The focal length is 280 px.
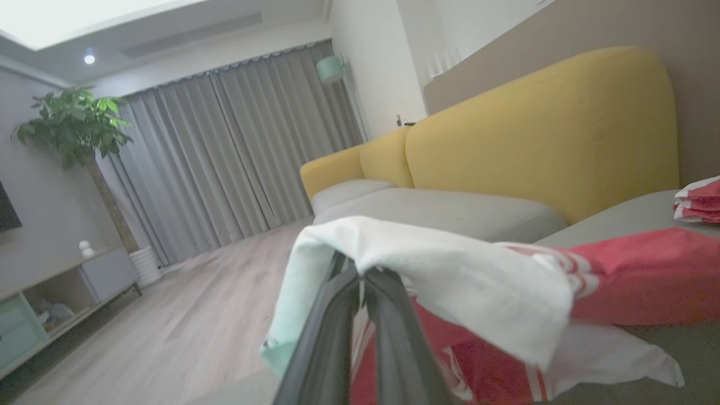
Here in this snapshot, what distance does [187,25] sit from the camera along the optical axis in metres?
2.739

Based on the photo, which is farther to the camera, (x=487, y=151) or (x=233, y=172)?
(x=233, y=172)

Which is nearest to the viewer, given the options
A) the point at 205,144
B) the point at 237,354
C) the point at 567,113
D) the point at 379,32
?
the point at 567,113

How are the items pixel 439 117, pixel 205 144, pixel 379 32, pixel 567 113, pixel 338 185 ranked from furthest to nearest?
pixel 205 144, pixel 338 185, pixel 379 32, pixel 439 117, pixel 567 113

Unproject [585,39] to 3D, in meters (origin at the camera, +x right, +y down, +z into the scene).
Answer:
(0.701, -0.541, 0.809)

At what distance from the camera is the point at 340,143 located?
11.943 feet

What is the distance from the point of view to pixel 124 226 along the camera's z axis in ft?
8.792

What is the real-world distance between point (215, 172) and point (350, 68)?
6.729ft

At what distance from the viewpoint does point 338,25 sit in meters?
2.983

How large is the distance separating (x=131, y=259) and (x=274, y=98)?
92.15 inches

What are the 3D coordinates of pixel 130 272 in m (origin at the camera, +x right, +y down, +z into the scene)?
(-2.016, 0.515, 2.351)

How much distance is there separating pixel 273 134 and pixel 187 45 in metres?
1.340

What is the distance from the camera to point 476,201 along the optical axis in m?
0.825

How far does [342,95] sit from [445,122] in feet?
8.871

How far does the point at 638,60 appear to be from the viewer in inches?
23.37

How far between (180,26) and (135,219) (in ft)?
7.319

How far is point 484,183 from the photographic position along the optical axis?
1.021 metres

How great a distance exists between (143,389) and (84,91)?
2845 millimetres

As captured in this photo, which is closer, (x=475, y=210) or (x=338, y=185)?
(x=475, y=210)

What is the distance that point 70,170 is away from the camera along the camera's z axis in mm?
2490

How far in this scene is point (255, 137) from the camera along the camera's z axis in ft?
11.204

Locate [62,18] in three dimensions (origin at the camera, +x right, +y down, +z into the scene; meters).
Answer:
(-2.559, -1.693, 2.160)

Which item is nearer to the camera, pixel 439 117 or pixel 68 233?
pixel 439 117
